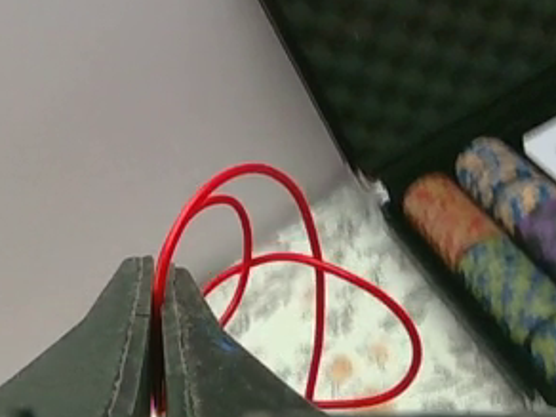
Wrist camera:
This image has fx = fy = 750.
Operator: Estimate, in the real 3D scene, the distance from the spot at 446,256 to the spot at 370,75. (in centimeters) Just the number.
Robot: 13.3
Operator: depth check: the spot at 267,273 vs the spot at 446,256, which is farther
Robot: spot at 267,273
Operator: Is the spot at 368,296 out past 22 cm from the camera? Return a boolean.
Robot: True
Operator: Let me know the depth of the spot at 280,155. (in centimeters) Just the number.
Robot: 58.3
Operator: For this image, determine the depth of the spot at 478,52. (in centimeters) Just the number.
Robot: 54.0
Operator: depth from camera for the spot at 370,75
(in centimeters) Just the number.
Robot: 52.6
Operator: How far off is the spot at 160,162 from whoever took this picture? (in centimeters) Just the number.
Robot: 53.2
